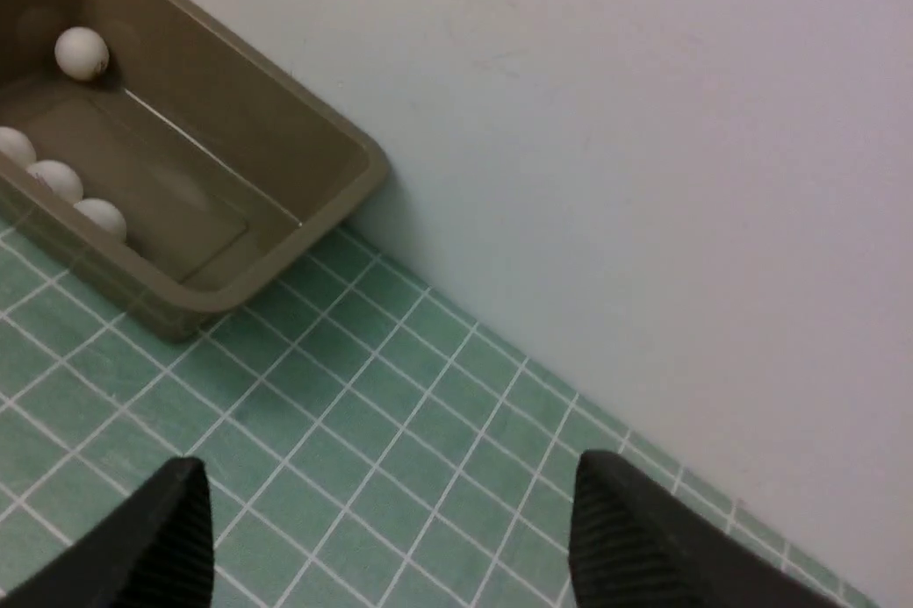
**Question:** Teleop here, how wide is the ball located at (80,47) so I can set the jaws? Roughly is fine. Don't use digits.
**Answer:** Thirty-nine millimetres.

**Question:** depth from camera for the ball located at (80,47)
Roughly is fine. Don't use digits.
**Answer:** Six hundred fourteen millimetres.

